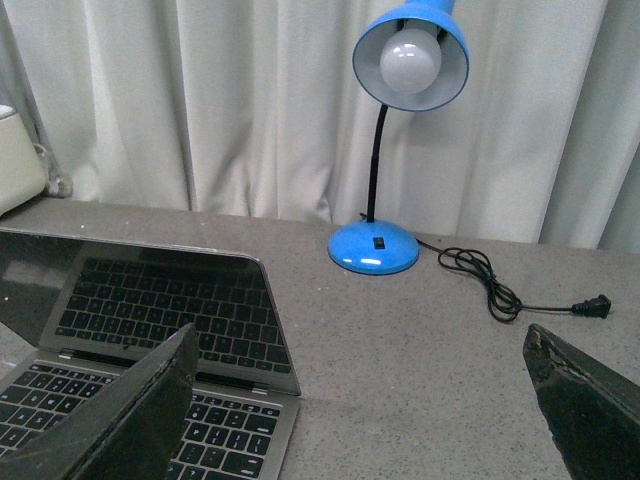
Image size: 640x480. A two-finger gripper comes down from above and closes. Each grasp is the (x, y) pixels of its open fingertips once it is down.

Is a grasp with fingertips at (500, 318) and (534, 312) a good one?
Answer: No

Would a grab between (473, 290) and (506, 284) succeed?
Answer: Yes

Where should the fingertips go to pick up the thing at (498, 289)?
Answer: [[477, 290], [503, 286]]

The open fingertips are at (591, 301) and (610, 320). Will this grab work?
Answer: Yes

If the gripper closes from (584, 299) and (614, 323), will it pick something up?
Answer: Yes

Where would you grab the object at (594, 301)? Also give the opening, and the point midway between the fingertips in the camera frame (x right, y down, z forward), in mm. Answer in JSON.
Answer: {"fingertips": [[576, 302], [596, 320]], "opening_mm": 35, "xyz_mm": [331, 82, 492]}

